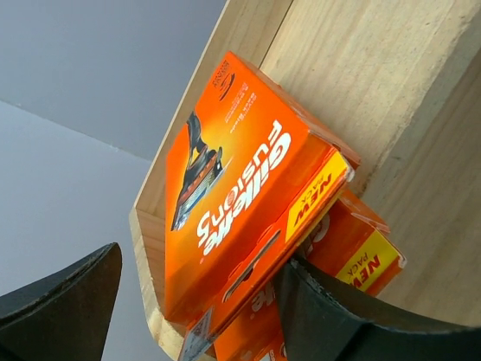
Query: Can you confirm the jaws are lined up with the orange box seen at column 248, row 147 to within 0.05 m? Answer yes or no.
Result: yes
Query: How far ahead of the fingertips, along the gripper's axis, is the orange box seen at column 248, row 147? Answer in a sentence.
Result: For the fingertips to be even with the orange box seen at column 248, row 147, the arm must advance 0.035 m.
